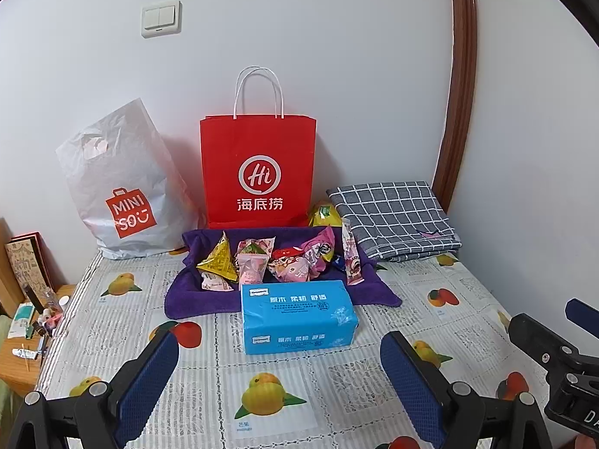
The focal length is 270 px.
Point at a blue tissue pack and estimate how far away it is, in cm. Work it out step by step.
Position in the image: (301, 315)
Edges: (242, 319), (355, 313)
Size in the image = sqrt((355 - 242)^2 + (319 - 313)^2) = 113 px
Actual size: about 14.8 cm
Distance from the camera = focal length * actual size / size in the image = 270 * 14.8 / 113 = 35.4 cm
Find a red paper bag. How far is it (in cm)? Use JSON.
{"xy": [256, 158], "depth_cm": 48.5}
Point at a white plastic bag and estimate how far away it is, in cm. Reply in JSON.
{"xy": [127, 186], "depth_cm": 42.1}
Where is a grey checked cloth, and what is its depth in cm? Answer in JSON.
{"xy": [400, 222], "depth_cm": 61.7}
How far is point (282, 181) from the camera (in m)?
0.52
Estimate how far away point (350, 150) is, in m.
0.62
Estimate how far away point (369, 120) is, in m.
0.58
